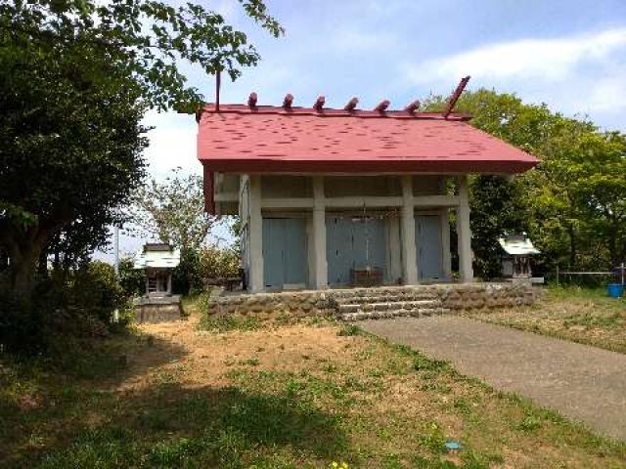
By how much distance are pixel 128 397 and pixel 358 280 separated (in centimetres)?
911

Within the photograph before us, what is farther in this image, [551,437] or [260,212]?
[260,212]

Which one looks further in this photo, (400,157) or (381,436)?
(400,157)

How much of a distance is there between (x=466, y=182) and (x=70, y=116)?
34.0 feet

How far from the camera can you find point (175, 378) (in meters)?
7.44

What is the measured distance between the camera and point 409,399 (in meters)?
5.92

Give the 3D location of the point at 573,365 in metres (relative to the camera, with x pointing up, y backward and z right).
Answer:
(-1.77, -7.09, 3.51)

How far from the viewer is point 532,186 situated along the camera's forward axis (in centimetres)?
2200

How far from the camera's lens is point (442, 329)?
10422 millimetres

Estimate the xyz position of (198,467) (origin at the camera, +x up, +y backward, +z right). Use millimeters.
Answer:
(-1826, -4129, -900)

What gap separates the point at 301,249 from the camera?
1514 centimetres

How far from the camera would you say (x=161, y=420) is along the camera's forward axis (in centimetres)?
533

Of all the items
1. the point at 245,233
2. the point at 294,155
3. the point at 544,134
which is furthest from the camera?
the point at 544,134

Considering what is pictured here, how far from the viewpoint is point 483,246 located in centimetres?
1914

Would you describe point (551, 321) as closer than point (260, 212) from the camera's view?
Yes

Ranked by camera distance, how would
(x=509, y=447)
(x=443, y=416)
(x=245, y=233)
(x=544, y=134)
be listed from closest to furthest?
1. (x=509, y=447)
2. (x=443, y=416)
3. (x=245, y=233)
4. (x=544, y=134)

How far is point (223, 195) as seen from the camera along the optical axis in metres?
18.1

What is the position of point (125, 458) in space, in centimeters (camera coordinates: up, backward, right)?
(-185, -435, -154)

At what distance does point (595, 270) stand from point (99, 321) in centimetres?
1913

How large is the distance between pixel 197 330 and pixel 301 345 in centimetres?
340

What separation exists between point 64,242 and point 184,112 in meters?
8.03

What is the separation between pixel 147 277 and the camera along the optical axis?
14914 mm

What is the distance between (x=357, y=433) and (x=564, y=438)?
179 centimetres
